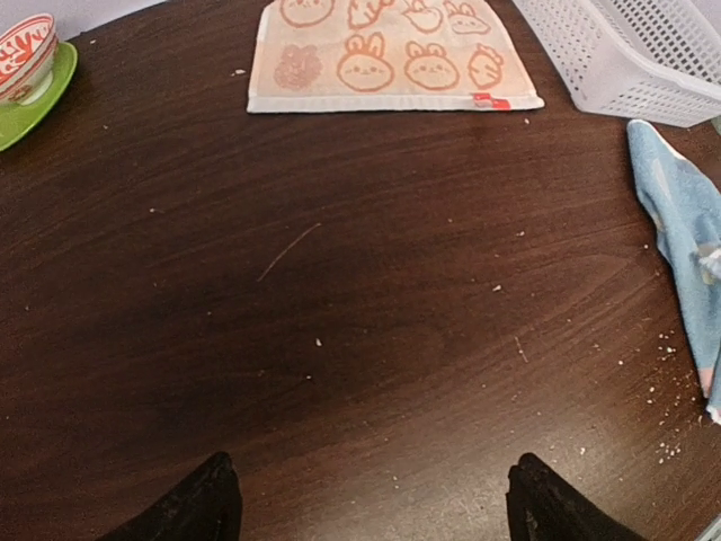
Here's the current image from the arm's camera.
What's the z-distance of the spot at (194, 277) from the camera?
9 inches

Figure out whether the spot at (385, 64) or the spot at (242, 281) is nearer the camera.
the spot at (242, 281)

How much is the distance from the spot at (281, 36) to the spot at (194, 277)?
9 inches

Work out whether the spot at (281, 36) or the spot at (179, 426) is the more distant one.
the spot at (281, 36)

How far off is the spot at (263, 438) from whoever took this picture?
8 inches

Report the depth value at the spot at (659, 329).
10 inches

